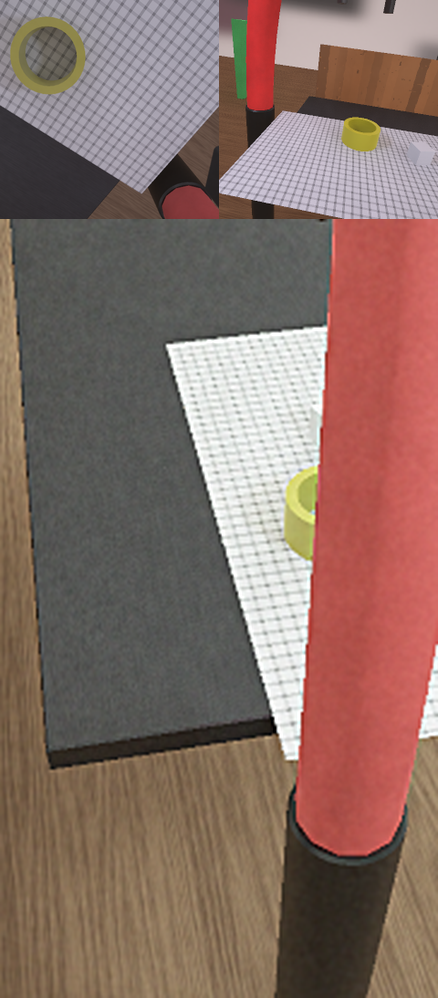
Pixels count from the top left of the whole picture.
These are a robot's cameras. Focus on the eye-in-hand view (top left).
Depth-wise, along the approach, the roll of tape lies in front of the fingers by 29.0 cm.
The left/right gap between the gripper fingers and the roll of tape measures 7.6 cm left.
